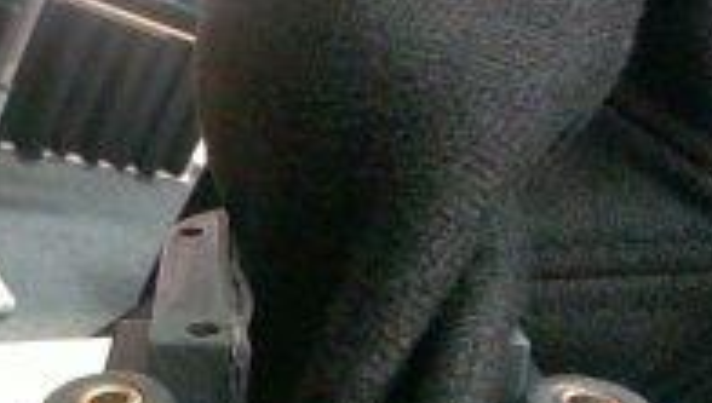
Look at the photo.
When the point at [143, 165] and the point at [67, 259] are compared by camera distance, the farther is the point at [143, 165].
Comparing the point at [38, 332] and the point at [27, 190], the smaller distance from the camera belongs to the point at [38, 332].
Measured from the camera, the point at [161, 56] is 2.4 meters away.
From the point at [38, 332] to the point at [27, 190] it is 0.7 meters.
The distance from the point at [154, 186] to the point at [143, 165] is 0.2 meters.
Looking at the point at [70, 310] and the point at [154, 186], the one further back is the point at [154, 186].
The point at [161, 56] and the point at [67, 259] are 0.8 meters apart.
